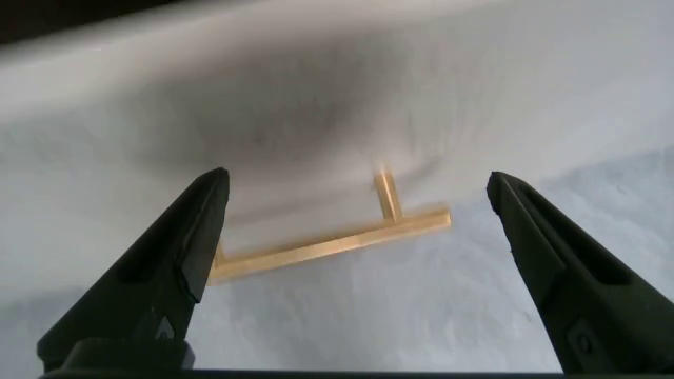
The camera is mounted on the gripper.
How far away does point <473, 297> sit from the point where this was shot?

60.8 cm or so.

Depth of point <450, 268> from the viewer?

It's roughly 62.6 cm from the lens.

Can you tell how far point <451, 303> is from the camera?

Roughly 60.9 cm from the viewpoint.

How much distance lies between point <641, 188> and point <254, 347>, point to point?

I'd say 77.3 cm.

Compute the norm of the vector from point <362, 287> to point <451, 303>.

Around 15.9 cm, point to point.

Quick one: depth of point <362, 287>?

63.3 cm from the camera.

